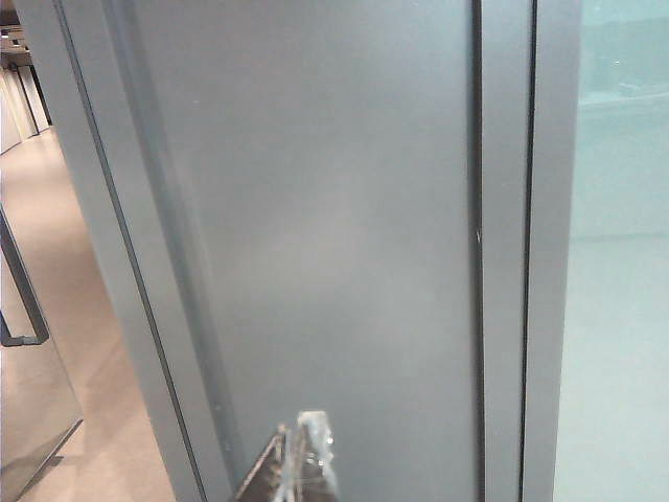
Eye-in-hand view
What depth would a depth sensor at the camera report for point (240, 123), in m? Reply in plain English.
It's 0.282 m away.

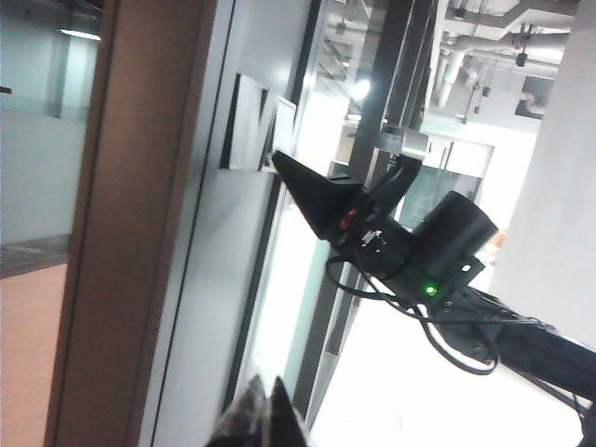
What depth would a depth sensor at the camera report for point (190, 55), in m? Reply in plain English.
It's 0.284 m away.

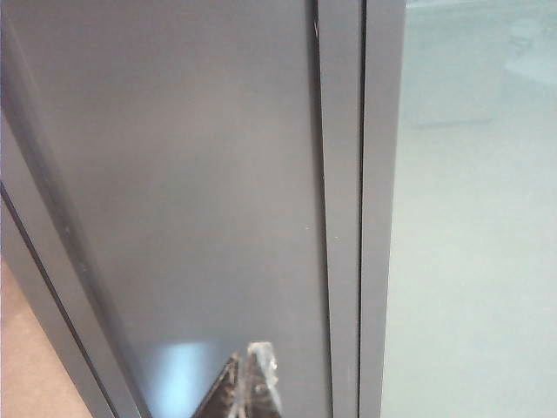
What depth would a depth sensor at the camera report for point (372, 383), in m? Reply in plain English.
It's 0.408 m away.

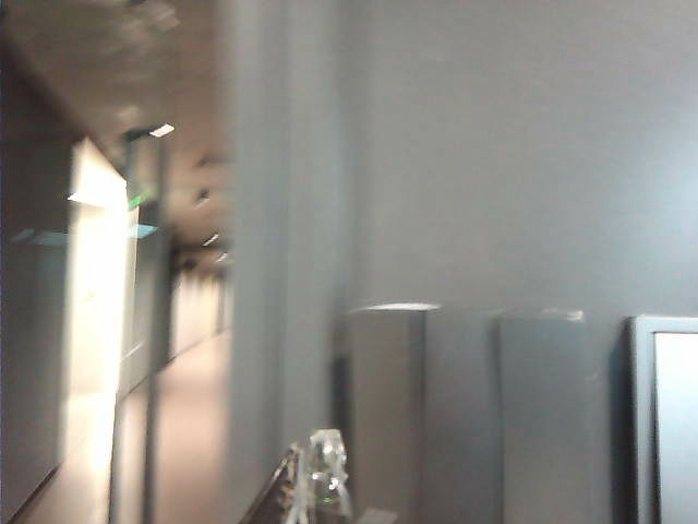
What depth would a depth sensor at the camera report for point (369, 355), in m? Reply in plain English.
It's 0.178 m away.

